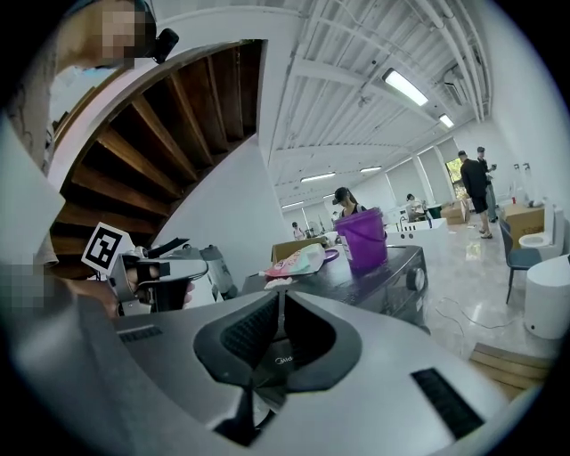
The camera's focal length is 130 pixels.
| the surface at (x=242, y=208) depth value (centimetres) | 163.8 |
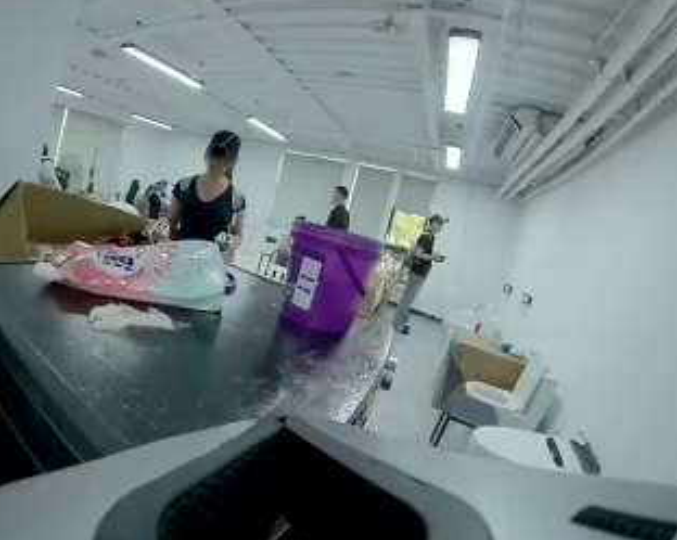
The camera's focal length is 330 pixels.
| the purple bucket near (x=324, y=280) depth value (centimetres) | 51.6 |
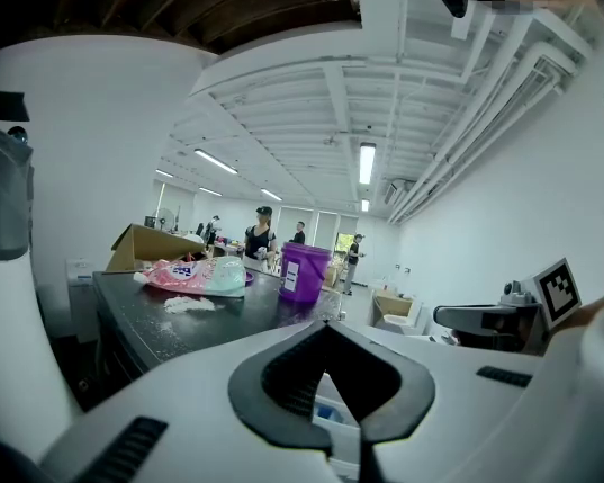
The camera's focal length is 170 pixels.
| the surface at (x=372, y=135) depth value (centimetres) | 169.8 |
